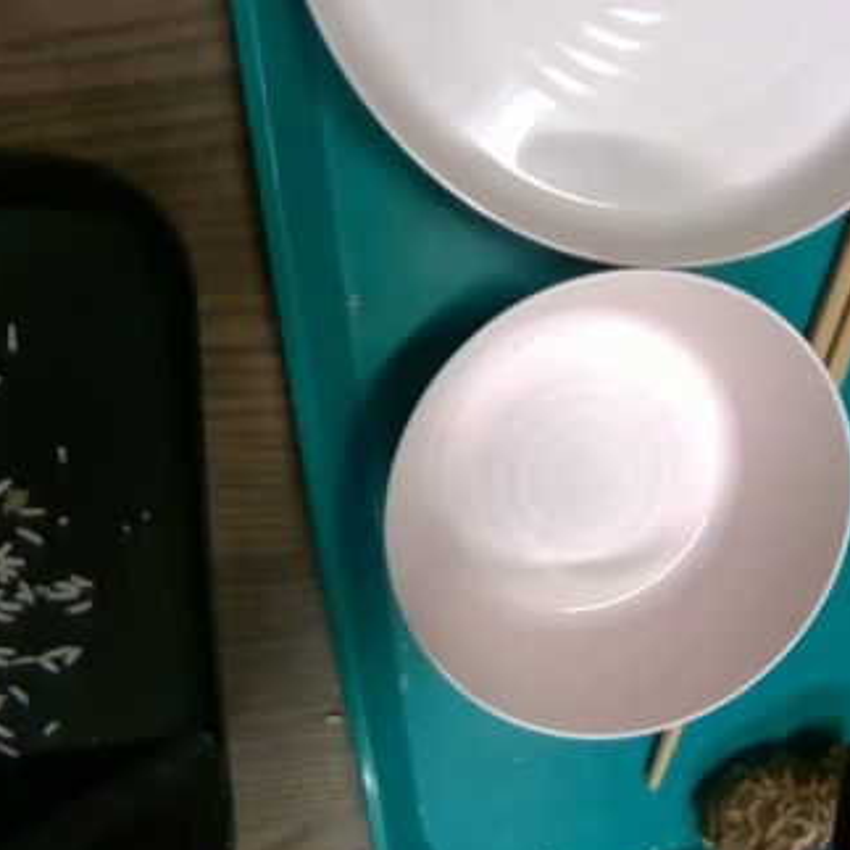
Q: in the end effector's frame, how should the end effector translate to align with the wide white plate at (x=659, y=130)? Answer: Right 3.3 centimeters and up 5.5 centimeters.
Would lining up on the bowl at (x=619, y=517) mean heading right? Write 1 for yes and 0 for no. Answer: 1
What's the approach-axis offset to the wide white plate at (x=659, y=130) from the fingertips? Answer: ~17.3 centimeters.
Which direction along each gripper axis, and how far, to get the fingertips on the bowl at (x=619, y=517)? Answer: Right 2.4 centimeters, down 4.9 centimeters and forward 14.9 centimeters.
